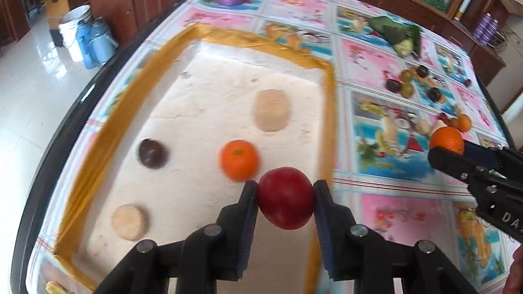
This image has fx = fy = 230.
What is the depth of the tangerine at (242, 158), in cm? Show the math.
Real span ≈ 3.3 cm
Edges: (220, 166), (258, 154)
Span in the image = √((258 - 220)² + (166 - 154)²) = 40 px
Depth = focal length × real span / span in the image = 230 × 3.3 / 40 = 19.0 cm
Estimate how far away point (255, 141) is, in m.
0.22
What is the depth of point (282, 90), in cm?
27.2
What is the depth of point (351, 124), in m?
0.27
